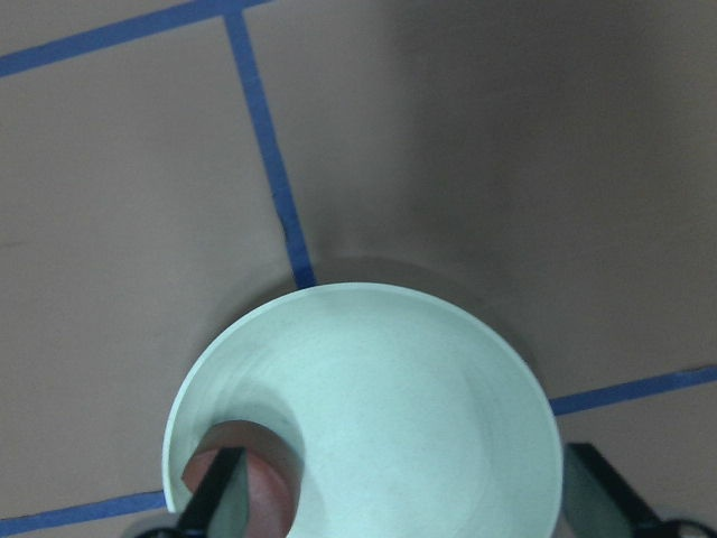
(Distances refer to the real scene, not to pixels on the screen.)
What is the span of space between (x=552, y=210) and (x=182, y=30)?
8.02 inches

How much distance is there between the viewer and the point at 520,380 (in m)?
0.253

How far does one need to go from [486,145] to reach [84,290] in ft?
0.727

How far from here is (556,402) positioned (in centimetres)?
27.6

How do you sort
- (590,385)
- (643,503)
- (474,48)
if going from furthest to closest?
(590,385) → (474,48) → (643,503)

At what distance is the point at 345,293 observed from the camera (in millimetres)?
248

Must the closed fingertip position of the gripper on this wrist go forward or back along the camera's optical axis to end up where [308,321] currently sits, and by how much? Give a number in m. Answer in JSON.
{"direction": "forward", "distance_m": 0.105}

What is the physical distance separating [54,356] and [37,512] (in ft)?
0.312

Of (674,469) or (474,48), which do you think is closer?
(474,48)

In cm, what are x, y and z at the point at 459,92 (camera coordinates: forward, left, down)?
(25.4, -4.7, -8.6)

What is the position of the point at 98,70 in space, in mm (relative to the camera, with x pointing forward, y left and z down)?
(256, 132, -98)

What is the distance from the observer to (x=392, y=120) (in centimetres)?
25.7

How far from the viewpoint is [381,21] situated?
9.83 inches

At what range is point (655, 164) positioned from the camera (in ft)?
0.841

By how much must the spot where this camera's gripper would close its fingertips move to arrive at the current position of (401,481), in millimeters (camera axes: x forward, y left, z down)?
(122, -9, 58)

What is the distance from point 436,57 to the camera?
25.2 cm

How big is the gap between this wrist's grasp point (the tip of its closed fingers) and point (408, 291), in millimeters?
96

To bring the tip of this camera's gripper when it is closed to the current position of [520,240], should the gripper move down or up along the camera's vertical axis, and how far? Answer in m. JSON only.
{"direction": "up", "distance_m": 0.073}

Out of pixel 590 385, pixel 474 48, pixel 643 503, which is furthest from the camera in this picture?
pixel 590 385

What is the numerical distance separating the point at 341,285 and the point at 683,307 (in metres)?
0.178

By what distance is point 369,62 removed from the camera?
0.253m

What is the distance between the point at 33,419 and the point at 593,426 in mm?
307

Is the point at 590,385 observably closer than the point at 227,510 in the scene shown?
No

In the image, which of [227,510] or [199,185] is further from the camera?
[199,185]

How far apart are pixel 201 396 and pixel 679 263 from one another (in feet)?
0.829

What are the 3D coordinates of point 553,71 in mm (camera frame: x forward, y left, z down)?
(251, -92, -96)

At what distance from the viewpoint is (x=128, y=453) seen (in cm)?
28.7
